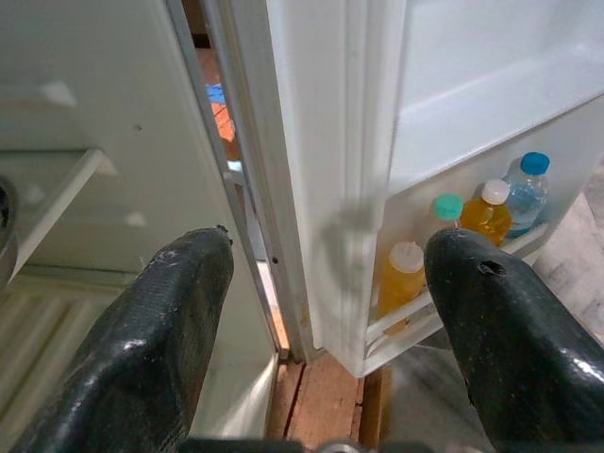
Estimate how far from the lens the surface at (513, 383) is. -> Around 2.5 inches
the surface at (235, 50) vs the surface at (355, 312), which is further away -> The surface at (355, 312)
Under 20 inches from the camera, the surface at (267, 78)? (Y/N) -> Y
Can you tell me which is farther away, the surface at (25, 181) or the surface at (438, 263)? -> The surface at (25, 181)
